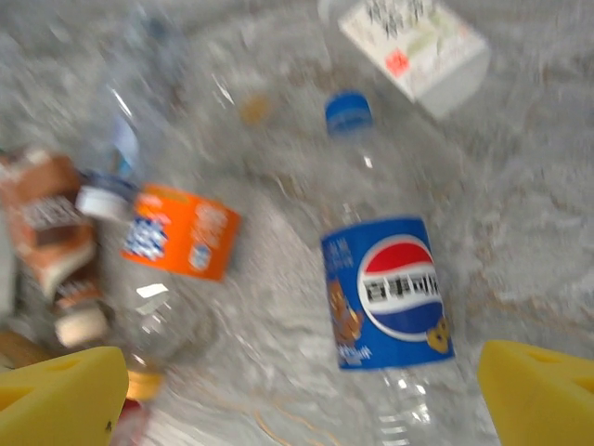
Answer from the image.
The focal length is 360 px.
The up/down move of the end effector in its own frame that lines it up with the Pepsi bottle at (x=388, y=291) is 39 millimetres down.
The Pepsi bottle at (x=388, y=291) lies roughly 103 millimetres from the fingertips.
